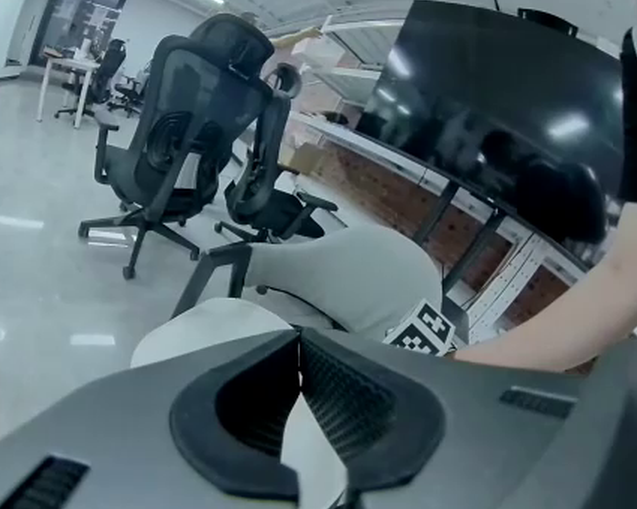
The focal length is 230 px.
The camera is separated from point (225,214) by 182.6 centimetres.
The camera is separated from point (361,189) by 201.5 centimetres.
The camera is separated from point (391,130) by 81.2 centimetres.
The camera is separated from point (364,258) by 54.6 centimetres.
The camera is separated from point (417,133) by 75.5 centimetres.
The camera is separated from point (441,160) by 72.2 centimetres.
